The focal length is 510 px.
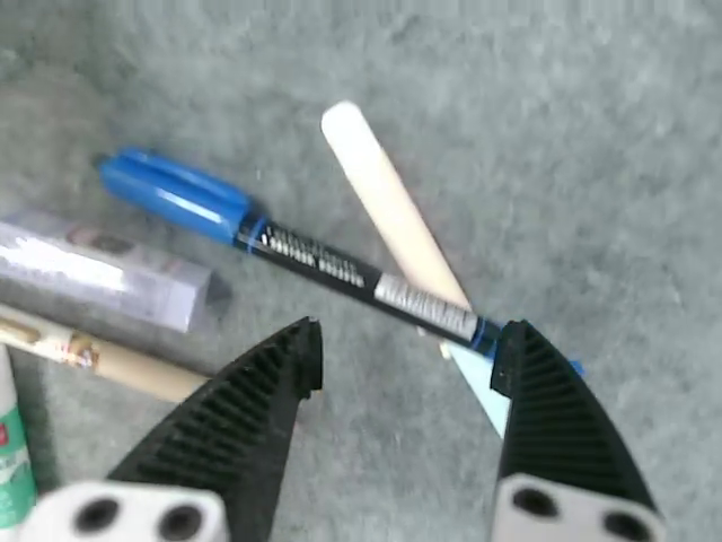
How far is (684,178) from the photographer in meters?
0.136

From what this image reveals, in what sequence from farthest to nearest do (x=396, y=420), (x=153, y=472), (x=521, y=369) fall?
(x=396, y=420) → (x=521, y=369) → (x=153, y=472)

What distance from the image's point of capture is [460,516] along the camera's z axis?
0.610ft

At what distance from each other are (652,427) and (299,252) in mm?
127

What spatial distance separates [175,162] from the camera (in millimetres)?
142

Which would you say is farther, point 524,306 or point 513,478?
point 524,306

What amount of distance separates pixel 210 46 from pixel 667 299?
5.71 inches

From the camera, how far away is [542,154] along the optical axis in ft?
0.447

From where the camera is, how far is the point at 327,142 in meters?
0.139

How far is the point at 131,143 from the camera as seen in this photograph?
0.143 m

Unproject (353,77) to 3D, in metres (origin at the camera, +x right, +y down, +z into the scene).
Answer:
(0.000, -0.048, 0.132)

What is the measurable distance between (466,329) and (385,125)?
61 mm

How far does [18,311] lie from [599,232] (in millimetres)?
179

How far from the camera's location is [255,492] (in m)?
0.085

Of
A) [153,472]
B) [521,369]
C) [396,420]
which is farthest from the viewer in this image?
[396,420]

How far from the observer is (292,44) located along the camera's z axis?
130 mm

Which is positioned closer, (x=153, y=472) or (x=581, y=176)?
(x=153, y=472)

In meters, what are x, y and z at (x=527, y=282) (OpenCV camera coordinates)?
(0.051, 0.005, 0.150)

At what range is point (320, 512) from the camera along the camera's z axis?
19.0 centimetres

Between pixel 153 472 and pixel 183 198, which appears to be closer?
pixel 153 472

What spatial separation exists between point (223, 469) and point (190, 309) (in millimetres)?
73

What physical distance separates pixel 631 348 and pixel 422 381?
64 mm

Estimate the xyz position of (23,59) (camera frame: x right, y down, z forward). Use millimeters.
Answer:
(-88, -55, 136)
